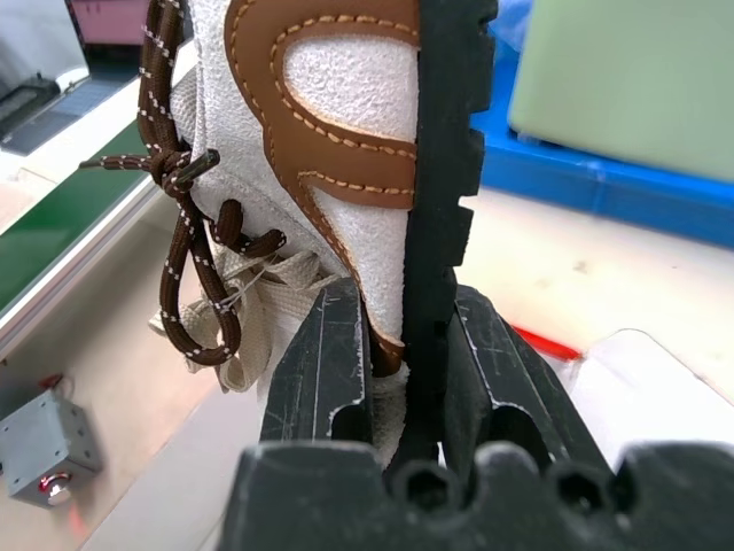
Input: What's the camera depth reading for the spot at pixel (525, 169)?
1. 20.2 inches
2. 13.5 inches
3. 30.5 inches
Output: 2.
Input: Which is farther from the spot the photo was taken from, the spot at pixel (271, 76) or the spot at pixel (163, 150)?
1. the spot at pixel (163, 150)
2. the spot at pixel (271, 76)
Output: 1.
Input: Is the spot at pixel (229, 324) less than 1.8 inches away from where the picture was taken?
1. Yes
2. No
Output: 2.
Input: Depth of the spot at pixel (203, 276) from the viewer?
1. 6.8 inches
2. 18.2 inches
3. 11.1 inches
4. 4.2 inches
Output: 4.
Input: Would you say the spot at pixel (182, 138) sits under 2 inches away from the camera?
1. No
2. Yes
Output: 1.
